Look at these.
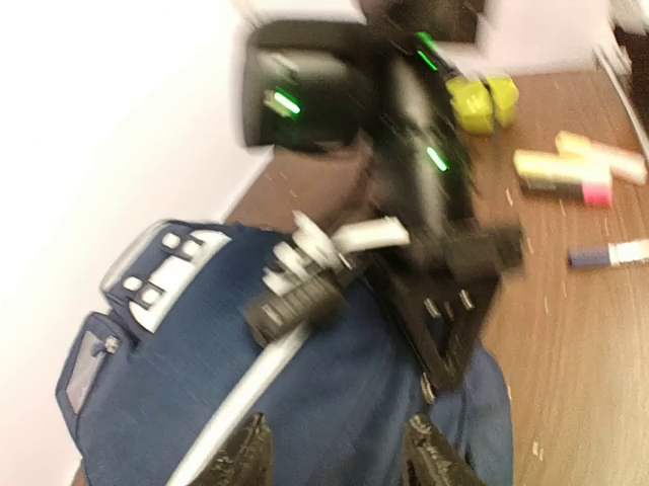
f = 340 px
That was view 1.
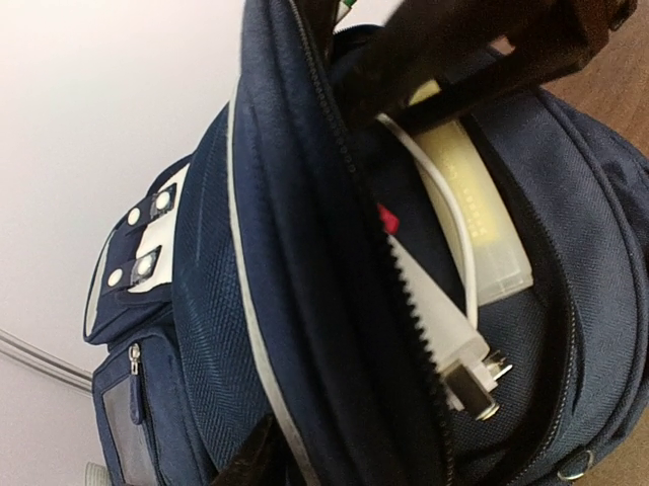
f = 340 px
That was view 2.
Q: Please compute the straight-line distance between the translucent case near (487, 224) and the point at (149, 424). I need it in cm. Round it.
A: That's roughly 19 centimetres.
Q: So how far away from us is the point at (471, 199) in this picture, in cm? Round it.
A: Around 10 centimetres.
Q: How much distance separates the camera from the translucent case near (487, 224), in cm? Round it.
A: Depth: 10 centimetres.
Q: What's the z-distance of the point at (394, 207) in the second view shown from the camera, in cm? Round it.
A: It's about 11 centimetres away.
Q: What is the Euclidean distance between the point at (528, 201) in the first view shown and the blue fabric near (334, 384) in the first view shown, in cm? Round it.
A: I get 30 centimetres.
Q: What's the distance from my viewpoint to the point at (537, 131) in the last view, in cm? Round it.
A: Roughly 11 centimetres.
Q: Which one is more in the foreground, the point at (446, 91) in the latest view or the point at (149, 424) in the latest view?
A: It's the point at (446, 91) in the latest view.
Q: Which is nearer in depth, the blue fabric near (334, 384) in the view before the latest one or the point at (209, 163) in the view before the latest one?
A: The blue fabric near (334, 384) in the view before the latest one, it seems.
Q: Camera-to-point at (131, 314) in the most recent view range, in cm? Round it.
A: It's roughly 18 centimetres from the lens.
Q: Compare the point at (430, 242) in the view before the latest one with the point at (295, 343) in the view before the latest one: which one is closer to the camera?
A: Looks like the point at (430, 242) in the view before the latest one.
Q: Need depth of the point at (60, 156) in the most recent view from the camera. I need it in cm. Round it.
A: 32 centimetres from the camera.
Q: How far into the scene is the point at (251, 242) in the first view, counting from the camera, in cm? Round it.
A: Close to 26 centimetres.
